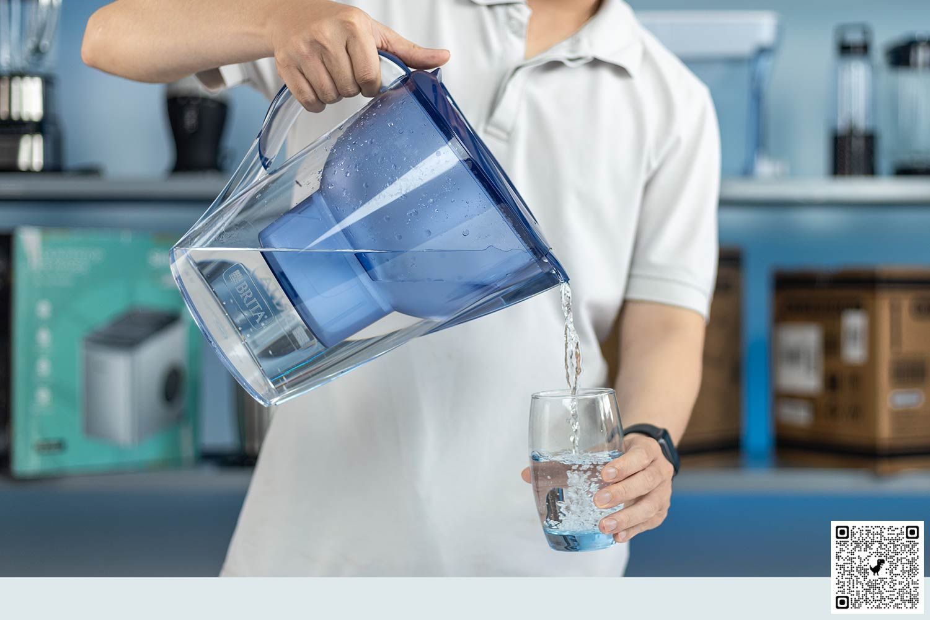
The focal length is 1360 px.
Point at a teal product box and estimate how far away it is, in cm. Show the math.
Pixel: (100, 354)
Edges: (87, 230), (111, 469)
Size in pixels = √((111 - 87)² + (469 - 230)²) = 240 px
Real size ≈ 33.3 cm
Depth = focal length · real size / size in pixels = 1360 · 33.3 / 240 = 188.7 cm
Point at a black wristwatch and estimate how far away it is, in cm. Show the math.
Pixel: (661, 441)
Edges: (634, 424), (680, 461)
Size in pixels = √((680 - 634)² + (461 - 424)²) = 59 px
Real size ≈ 5.3 cm
Depth = focal length · real size / size in pixels = 1360 · 5.3 / 59 = 122.2 cm
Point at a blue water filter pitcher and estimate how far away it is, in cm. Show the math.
Pixel: (359, 239)
Edges: (191, 311), (504, 175)
Size in pixels = √((504 - 191)² + (311 - 175)²) = 341 px
Real size ≈ 26.3 cm
Depth = focal length · real size / size in pixels = 1360 · 26.3 / 341 = 104.9 cm
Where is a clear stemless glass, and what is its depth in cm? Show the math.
Pixel: (572, 464)
Edges: (570, 549), (580, 389)
Size in pixels = √((580 - 570)² + (549 - 389)²) = 160 px
Real size ≈ 12.5 cm
Depth = focal length · real size / size in pixels = 1360 · 12.5 / 160 = 106.2 cm
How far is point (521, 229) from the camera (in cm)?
102.0
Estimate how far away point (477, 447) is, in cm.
130.6
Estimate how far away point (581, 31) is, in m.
1.316
